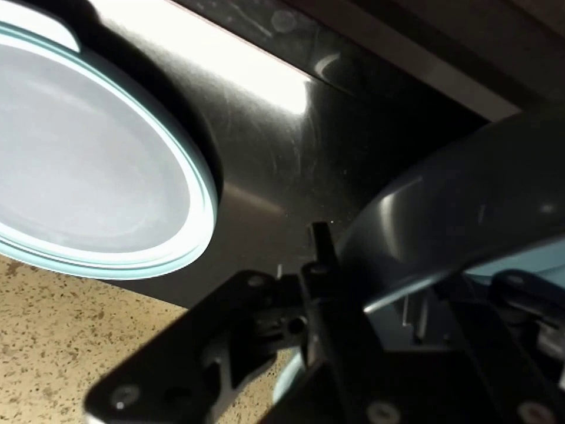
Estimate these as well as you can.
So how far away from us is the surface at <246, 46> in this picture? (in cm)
21 centimeters.

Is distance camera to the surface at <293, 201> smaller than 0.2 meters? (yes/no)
No

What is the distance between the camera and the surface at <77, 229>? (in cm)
I'd say 33 centimeters.

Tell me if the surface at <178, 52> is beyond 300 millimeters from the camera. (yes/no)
No

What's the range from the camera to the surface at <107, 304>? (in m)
0.43 meters.

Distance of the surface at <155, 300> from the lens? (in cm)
That's 46 centimeters.

